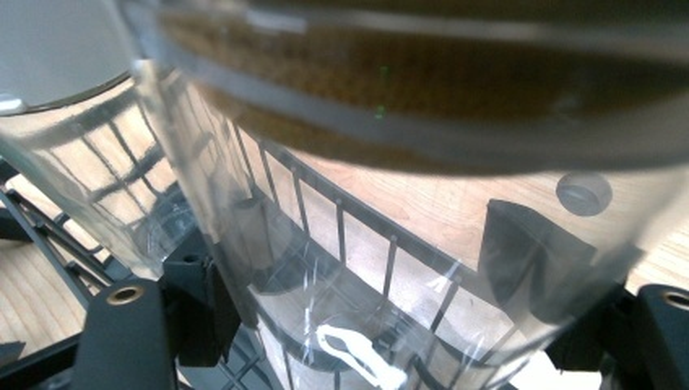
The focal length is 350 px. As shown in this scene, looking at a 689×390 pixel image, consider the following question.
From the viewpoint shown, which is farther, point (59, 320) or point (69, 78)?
point (59, 320)

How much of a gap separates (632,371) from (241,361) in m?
0.155

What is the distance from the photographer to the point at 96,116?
0.092 metres

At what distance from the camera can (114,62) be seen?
8.8 cm

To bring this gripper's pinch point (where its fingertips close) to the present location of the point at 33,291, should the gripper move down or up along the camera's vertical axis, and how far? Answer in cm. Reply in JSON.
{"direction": "down", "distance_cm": 5.6}

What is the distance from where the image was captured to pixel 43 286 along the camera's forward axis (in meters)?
0.227

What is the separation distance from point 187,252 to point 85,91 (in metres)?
0.049

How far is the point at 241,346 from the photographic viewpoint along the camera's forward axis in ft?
0.567

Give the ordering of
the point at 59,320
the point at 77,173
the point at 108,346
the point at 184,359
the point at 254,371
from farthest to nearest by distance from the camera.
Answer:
the point at 59,320, the point at 254,371, the point at 77,173, the point at 184,359, the point at 108,346

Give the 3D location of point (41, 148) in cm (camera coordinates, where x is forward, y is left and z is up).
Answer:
(9.3, 8.0, 1.2)

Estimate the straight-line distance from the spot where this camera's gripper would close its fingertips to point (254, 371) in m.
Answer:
0.107

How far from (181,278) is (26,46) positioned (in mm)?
61

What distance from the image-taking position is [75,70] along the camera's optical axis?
0.083 m

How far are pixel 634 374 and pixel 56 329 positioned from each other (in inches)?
10.70

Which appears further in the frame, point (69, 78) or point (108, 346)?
point (69, 78)

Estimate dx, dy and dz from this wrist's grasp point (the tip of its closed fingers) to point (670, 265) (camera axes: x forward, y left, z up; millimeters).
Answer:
(109, -197, -38)

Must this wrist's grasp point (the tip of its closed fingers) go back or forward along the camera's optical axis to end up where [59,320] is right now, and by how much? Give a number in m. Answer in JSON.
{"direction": "forward", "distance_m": 0.100}

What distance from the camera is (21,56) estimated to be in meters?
0.076

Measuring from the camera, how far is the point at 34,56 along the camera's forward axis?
77mm

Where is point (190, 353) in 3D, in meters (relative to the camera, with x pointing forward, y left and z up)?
(0.074, 0.032, -0.033)

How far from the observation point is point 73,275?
10.9 cm

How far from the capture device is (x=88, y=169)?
10.3cm

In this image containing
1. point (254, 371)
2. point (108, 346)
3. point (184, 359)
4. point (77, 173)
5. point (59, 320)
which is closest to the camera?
point (108, 346)

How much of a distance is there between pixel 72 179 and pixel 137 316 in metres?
0.068

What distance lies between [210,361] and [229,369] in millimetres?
112

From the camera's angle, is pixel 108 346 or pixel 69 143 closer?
pixel 108 346

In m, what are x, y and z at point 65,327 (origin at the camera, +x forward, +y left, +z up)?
(0.209, 0.166, -0.079)
